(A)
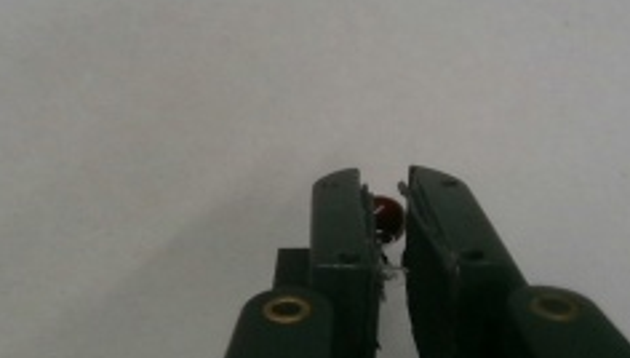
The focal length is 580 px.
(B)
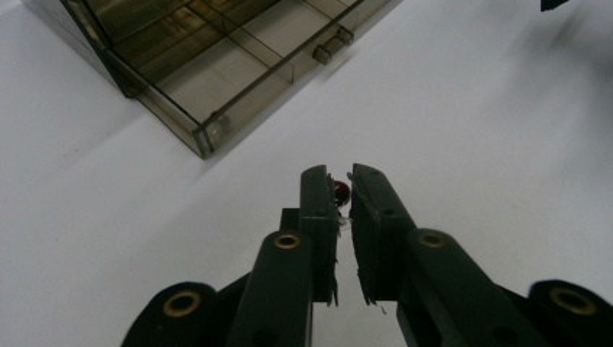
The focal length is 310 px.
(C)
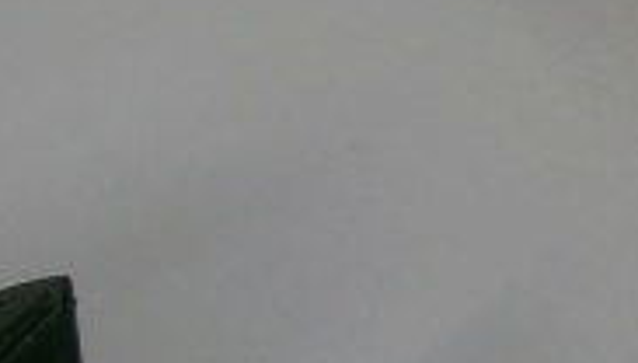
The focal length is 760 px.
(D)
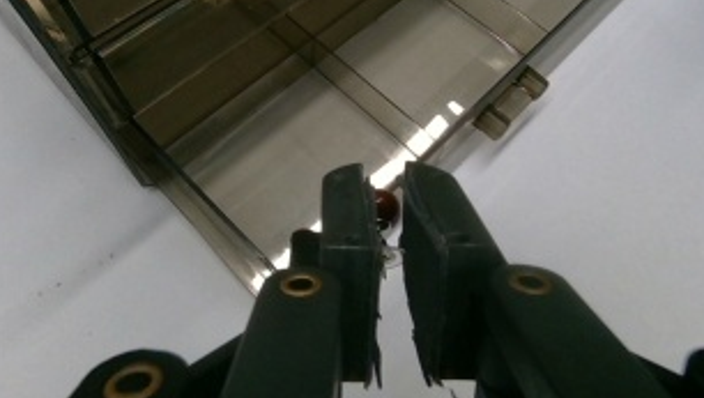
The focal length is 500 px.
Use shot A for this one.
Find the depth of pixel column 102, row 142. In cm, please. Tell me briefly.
The depth is 13.1 centimetres.
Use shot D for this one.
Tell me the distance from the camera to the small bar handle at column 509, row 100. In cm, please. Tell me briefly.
I'd estimate 18.5 centimetres.
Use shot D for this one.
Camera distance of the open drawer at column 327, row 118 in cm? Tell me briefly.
Roughly 19.4 centimetres from the viewpoint.
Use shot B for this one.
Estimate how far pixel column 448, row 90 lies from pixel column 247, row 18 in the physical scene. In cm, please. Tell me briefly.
I'd say 15.6 centimetres.
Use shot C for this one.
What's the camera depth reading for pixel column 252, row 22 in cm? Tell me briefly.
Pixel column 252, row 22 sits about 21.8 centimetres away.
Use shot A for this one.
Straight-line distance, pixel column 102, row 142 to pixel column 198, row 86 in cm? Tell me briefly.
~2.6 centimetres
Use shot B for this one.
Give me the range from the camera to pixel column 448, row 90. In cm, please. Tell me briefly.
22.1 centimetres from the camera.
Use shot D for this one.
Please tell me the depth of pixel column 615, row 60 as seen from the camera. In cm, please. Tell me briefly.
Maybe 21.8 centimetres.
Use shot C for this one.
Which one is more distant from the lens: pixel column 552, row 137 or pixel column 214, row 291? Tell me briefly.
I think pixel column 552, row 137.
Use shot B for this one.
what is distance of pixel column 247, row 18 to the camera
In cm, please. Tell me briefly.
Roughly 23.4 centimetres from the viewpoint.
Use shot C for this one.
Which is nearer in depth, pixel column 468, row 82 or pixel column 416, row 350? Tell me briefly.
Going with pixel column 416, row 350.
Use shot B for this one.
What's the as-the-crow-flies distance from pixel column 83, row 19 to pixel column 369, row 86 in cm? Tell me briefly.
My estimate is 16.7 centimetres.
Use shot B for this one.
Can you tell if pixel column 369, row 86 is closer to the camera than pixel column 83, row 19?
no
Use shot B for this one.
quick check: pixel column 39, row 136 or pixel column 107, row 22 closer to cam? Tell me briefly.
The nearer one is pixel column 107, row 22.
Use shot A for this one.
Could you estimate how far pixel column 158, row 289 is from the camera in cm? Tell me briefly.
It's 11.8 centimetres away.
